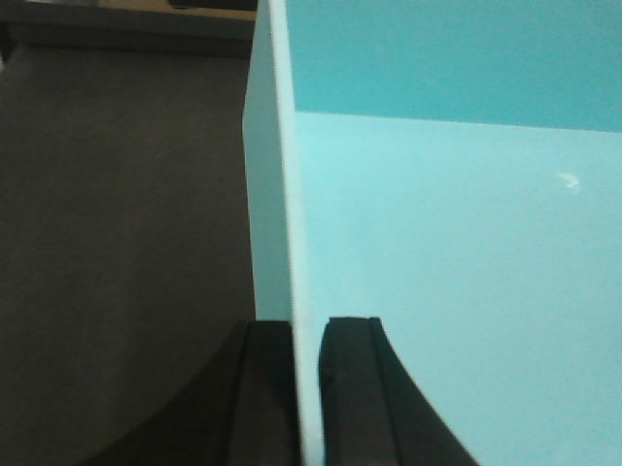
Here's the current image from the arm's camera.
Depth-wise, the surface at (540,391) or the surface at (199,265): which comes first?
The surface at (540,391)
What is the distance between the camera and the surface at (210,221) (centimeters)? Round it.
63 cm
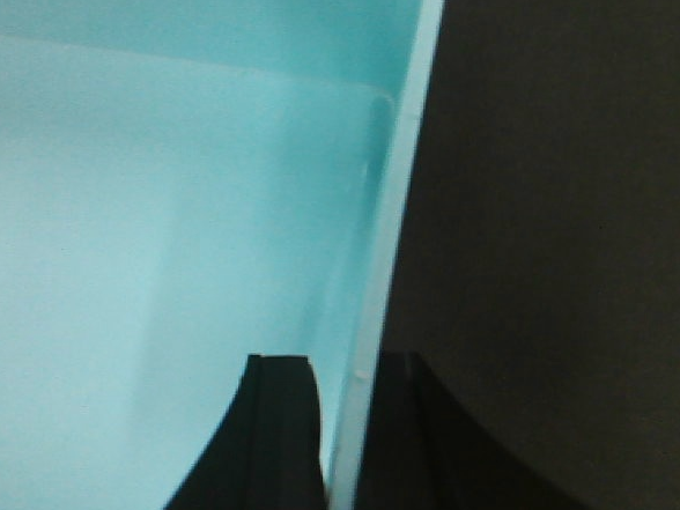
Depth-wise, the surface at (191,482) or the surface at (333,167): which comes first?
The surface at (191,482)
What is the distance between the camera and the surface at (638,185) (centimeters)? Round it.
32 cm
